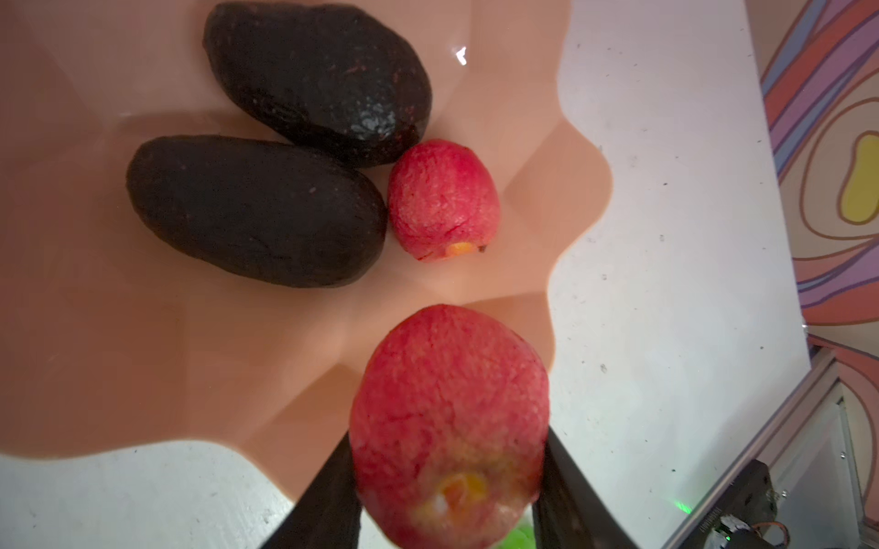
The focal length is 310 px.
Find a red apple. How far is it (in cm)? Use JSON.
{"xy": [450, 412], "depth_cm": 7.0}
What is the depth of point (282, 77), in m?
0.115
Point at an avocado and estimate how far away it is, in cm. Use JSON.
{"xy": [263, 208], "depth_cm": 10.9}
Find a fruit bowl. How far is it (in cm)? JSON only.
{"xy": [154, 347], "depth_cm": 11.2}
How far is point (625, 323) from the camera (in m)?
0.262
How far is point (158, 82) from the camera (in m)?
0.126
